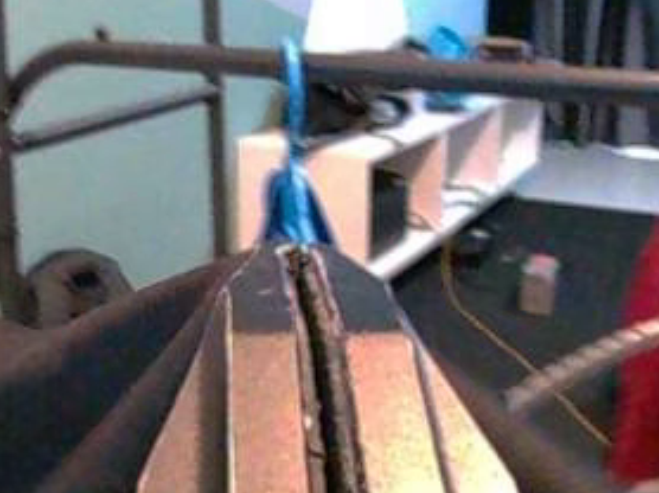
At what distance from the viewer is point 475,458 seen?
3.04 inches

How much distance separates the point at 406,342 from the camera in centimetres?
8.8

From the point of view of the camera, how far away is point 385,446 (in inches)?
3.04

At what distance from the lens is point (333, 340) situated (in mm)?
87

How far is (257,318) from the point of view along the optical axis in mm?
91
